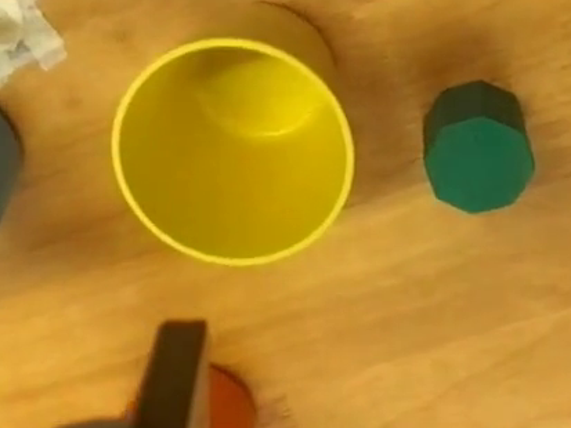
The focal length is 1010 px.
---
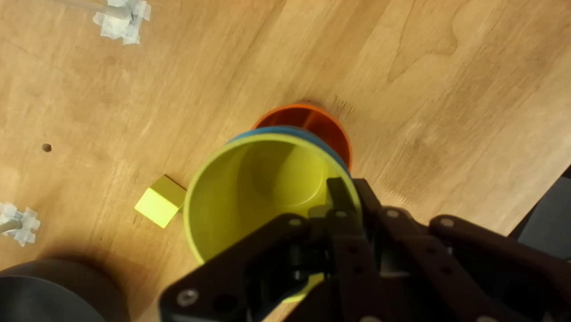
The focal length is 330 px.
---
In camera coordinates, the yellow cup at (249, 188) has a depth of 219 mm.
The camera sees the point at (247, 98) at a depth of 305 mm.
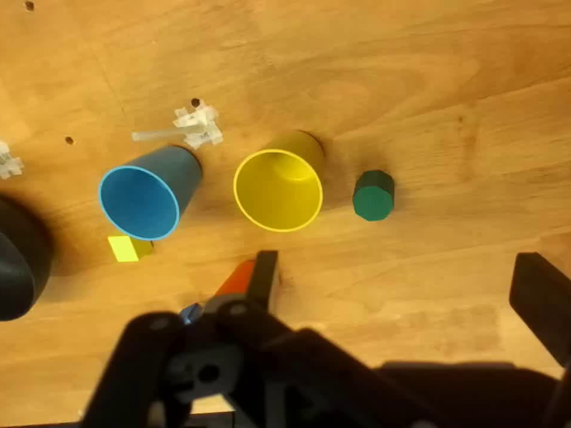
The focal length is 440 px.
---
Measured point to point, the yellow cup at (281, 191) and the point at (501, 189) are 213 mm apart.
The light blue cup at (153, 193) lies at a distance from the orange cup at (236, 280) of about 129 mm.
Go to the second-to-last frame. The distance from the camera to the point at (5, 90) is 314 mm.
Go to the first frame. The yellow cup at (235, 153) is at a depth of 391 mm.
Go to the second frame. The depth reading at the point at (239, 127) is 313 mm.
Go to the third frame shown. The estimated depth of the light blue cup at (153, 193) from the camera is 476 mm.
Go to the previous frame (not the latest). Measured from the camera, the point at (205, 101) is 307 mm away.
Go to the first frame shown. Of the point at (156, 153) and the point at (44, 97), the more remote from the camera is the point at (44, 97).
